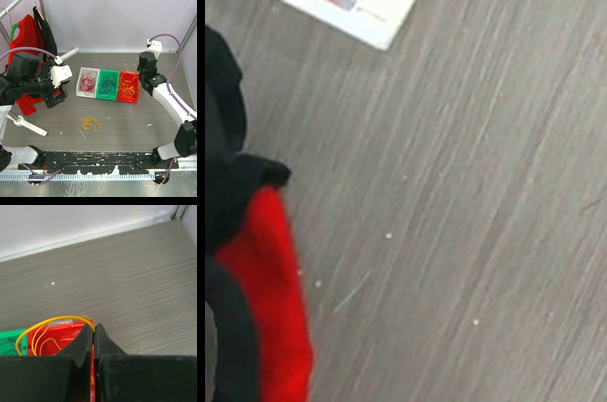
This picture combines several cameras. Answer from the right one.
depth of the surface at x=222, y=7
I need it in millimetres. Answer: 569 millimeters
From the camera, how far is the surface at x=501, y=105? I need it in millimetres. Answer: 510 millimeters
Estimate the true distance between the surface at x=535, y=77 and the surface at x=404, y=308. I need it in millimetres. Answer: 159 millimeters
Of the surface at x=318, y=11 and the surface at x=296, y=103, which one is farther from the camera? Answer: the surface at x=296, y=103
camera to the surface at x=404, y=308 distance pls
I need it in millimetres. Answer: 538 millimeters
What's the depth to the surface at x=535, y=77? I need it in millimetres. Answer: 501 millimeters
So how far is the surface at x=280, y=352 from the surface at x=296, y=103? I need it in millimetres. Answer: 152 millimeters
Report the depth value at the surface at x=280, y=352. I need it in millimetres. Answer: 550 millimeters
